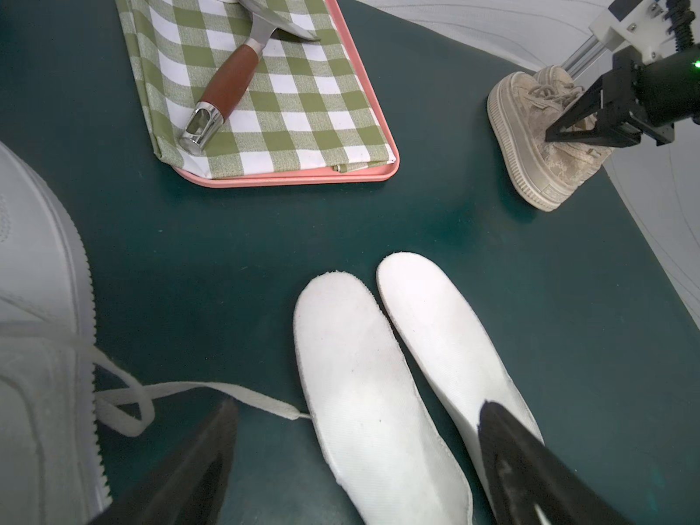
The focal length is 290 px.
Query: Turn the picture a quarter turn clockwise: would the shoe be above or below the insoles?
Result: below
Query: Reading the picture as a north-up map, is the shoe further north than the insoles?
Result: yes
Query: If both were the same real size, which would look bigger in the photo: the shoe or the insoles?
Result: the insoles
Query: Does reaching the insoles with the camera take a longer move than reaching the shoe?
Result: no
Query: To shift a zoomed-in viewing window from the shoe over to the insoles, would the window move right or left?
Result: left
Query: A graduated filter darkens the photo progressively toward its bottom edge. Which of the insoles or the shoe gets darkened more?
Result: the insoles
